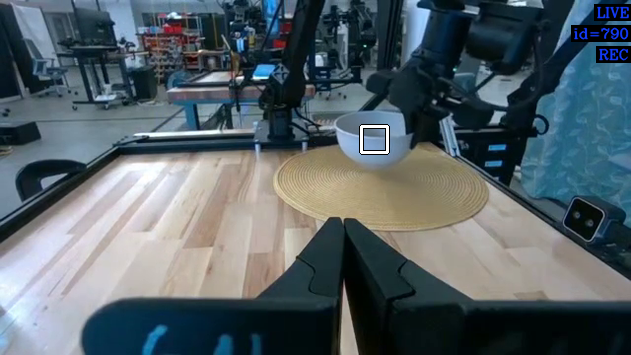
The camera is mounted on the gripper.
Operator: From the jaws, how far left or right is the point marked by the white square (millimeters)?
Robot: 77 millimetres right
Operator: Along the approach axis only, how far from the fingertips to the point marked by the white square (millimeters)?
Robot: 402 millimetres
